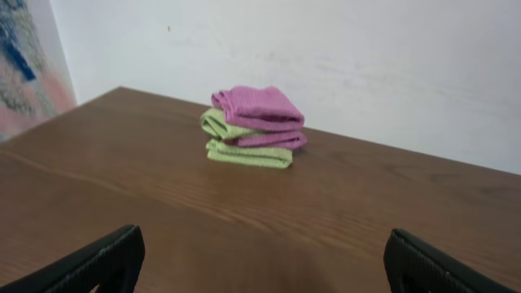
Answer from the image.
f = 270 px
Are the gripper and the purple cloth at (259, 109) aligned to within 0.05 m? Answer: no
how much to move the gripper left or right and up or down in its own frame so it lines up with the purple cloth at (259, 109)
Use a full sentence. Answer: To center the purple cloth at (259, 109) on the tool axis, the gripper moves 0.006 m to the left and 0.073 m down.
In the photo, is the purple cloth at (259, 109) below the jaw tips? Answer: No.
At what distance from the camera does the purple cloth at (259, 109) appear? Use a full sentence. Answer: From the viewpoint of this photo, the purple cloth at (259, 109) is 0.461 m away.
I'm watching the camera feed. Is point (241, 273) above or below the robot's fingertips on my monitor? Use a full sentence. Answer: In the frame, point (241, 273) is below the robot's fingertips.
